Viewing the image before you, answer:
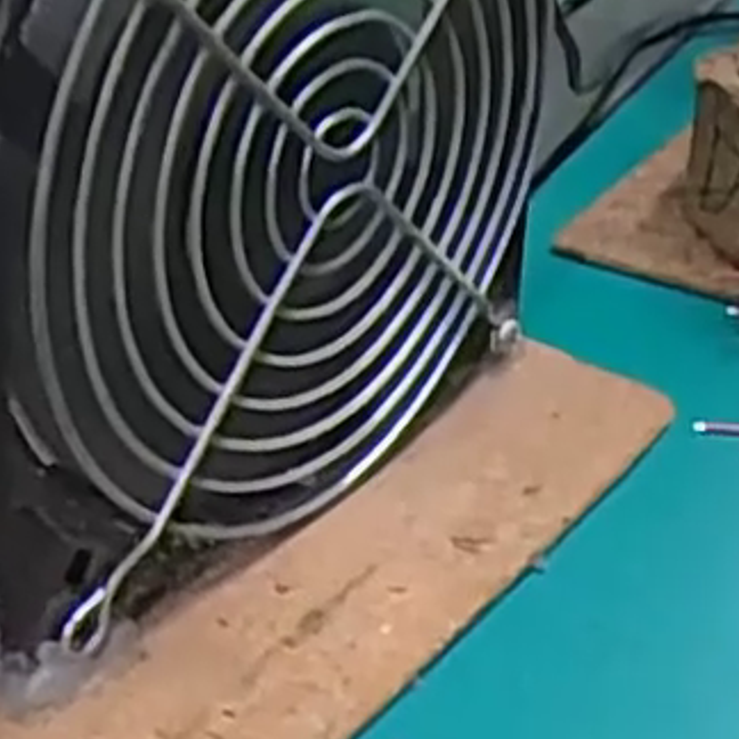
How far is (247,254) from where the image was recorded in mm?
202

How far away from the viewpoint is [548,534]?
0.24 meters

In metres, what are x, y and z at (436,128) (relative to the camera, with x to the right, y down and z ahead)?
(0.011, -0.038, 0.226)

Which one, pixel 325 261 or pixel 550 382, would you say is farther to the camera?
pixel 550 382

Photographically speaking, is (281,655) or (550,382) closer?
(281,655)

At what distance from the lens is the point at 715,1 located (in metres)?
0.48

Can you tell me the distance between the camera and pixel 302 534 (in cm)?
23.1

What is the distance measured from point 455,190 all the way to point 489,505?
0.05 m

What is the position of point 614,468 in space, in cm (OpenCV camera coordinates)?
(4.3, 1.7, 25.2)

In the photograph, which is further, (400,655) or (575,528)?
(575,528)

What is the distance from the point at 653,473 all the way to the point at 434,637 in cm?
5.8

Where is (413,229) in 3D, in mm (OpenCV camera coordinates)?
(7, -22, 229)

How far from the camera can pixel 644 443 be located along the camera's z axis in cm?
25.8

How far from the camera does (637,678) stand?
215 millimetres

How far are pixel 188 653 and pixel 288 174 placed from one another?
0.230 ft

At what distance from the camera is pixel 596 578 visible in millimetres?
230

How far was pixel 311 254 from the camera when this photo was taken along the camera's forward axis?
0.697ft

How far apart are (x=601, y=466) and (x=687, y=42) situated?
9.22 inches

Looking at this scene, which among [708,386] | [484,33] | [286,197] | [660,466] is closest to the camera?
[286,197]

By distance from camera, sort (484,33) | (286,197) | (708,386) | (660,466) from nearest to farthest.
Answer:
(286,197) → (484,33) → (660,466) → (708,386)

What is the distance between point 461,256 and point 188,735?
3.58 inches

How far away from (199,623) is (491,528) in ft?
0.17
